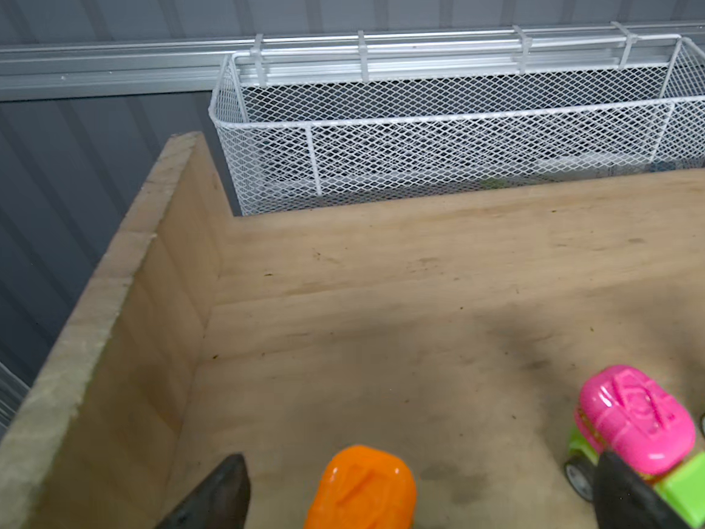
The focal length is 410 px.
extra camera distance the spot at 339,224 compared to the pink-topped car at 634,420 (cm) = 12.6
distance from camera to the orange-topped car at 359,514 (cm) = 9.8
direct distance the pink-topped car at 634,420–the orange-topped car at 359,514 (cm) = 7.9
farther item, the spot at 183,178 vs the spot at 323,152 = spot at 323,152
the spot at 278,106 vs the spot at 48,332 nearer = spot at 278,106
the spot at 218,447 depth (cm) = 15.7
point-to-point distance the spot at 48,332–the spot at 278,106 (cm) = 44.5
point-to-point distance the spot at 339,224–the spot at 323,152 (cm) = 7.4
